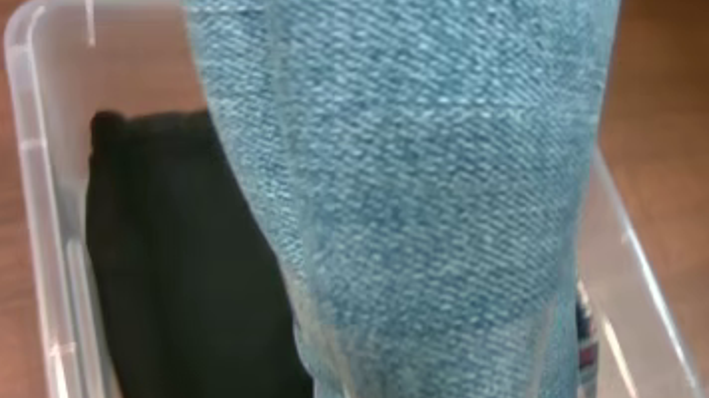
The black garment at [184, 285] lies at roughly 0.329 metres from the camera.
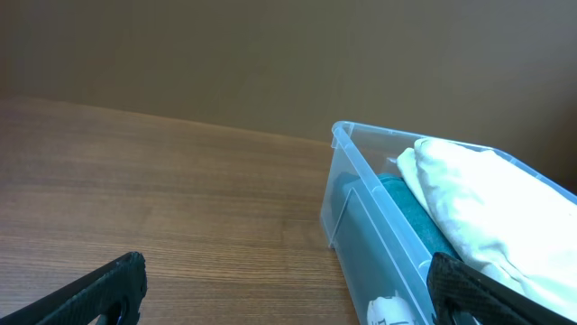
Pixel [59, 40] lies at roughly 0.486 metres from the camera.
